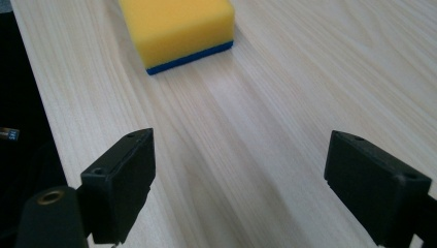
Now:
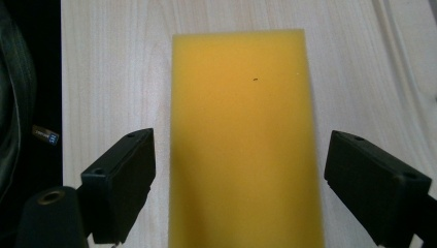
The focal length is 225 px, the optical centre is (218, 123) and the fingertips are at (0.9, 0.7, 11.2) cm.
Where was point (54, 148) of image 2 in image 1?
[17, 144]
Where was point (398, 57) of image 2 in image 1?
out of view
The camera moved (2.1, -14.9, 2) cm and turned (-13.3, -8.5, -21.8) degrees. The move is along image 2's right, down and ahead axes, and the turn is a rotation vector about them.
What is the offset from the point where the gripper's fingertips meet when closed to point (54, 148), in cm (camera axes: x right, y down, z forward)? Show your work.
Match in image 1: (17, 144)
Lens distortion: small
With the camera's turn undone = (17, 144) rotated by (13.3, 8.5, 21.8) degrees = (79, 28)
Parallax in y = 28 - 148 = -120 px
Pixels from centre = 28 - 123 = -95 px
Depth = (focal length * move down - pixels from centre * move ahead) / parallax = (225 * (-14.9) - (-95) * 2) / (-120) = (-3352.5 - (-190)) / (-120) = -3162.5 / (-120) = 26.4 cm
Right of the camera ~ -19.5 cm
Down from the camera ~ 2.9 cm
Offset = (right, down, depth) - fingertips = (-19.5, 2.9, 26.4) - (0.9, 0.7, 11.2) = (-20.4, 2.2, 15.2) cm
Between the fingers? no
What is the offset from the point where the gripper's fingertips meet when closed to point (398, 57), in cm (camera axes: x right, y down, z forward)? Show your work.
Match in image 1: out of view, so can't triangulate
Depth ~ 14.4 cm
Right of the camera ~ 11.7 cm
Down from the camera ~ -4.3 cm
Offset = (right, down, depth) - fingertips = (11.7, -4.3, 14.4) - (0.9, 0.7, 11.2) = (10.8, -5.0, 3.2) cm
Between the fingers? no
